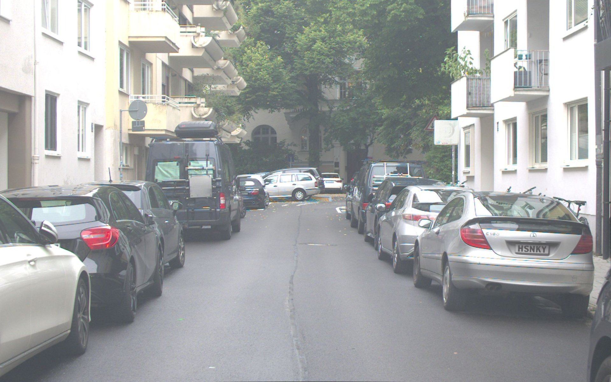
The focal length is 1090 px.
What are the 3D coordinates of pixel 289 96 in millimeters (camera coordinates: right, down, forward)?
(-909, -5786, 70171)

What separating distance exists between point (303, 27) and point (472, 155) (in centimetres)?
3554

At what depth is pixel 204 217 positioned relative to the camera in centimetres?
2515

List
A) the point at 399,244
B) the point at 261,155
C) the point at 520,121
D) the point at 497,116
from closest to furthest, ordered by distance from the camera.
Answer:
the point at 399,244 < the point at 520,121 < the point at 497,116 < the point at 261,155

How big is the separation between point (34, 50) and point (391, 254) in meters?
8.83

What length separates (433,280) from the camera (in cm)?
1546

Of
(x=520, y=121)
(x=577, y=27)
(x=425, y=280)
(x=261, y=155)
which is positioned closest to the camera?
(x=425, y=280)

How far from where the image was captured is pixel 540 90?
24.2 m

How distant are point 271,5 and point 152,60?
111 feet

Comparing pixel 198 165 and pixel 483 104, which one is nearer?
pixel 198 165

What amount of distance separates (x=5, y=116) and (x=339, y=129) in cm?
5234

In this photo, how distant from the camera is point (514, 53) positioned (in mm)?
29649

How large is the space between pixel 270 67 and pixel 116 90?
37.8 m

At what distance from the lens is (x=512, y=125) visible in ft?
97.5

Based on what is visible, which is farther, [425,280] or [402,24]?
[402,24]

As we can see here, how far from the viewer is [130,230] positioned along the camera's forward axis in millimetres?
10861

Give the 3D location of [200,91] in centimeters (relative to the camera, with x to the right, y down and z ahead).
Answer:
(-486, -449, 5150)

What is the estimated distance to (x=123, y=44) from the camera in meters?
31.7

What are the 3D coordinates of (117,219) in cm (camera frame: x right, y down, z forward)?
(-185, 32, 1084)

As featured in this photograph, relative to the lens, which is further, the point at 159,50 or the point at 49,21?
the point at 159,50

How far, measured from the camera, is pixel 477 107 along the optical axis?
31.0 meters

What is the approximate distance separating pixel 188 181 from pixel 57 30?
15.4 feet

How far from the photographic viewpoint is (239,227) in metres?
25.9
